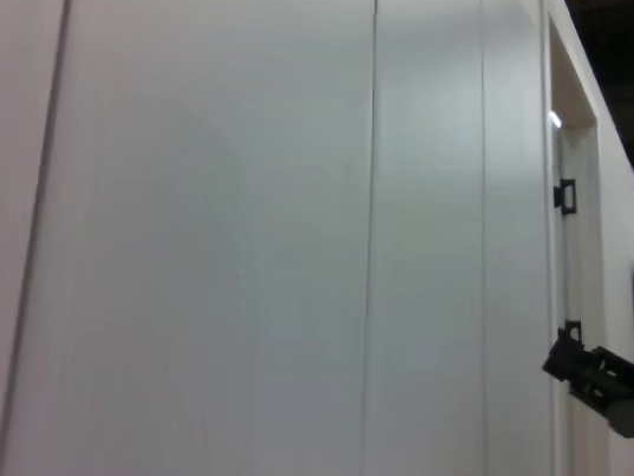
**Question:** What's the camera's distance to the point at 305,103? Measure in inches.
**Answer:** approx. 19.4 in

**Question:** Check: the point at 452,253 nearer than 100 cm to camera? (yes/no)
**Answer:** yes

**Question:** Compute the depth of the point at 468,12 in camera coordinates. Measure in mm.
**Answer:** approx. 822 mm

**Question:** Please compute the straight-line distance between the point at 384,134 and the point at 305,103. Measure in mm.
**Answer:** approx. 131 mm

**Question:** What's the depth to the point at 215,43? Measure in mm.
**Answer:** approx. 412 mm

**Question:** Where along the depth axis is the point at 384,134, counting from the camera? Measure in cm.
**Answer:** approx. 60.7 cm

